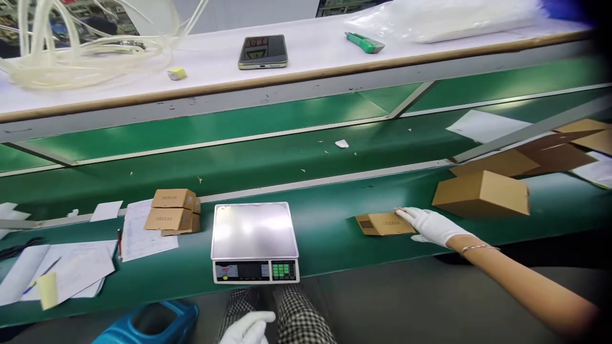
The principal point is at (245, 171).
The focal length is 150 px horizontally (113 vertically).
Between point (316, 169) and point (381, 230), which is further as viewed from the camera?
point (316, 169)

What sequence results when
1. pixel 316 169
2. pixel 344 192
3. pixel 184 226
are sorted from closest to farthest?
1. pixel 184 226
2. pixel 344 192
3. pixel 316 169

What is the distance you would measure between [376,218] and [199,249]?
0.68 meters

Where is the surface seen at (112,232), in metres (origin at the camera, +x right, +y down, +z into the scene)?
(-0.561, 0.341, 0.637)

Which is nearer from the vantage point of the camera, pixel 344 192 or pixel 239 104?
pixel 239 104

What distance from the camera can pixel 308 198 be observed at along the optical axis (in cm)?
63.7

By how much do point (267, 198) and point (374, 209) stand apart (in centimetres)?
45.8

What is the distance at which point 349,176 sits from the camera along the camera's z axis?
734 mm

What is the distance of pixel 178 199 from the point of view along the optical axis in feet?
1.72

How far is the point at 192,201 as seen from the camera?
59.3 cm

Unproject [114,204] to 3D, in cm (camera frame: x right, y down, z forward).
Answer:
(-61.1, 20.6, 70.8)

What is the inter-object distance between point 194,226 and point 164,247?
0.522 ft

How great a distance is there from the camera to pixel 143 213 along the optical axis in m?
0.69

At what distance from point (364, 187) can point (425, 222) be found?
241mm

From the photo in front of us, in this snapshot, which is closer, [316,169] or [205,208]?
[205,208]

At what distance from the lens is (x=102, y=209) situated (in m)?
0.70

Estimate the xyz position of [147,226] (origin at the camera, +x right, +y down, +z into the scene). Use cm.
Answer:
(-30.8, 23.3, 47.7)

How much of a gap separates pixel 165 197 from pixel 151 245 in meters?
0.29

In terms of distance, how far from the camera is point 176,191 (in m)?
0.54

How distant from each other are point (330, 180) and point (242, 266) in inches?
23.25

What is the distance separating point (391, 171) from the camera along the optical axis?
73.2 centimetres

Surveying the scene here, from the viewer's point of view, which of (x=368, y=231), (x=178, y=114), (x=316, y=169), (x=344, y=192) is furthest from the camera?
(x=316, y=169)

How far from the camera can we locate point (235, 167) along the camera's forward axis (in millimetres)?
774
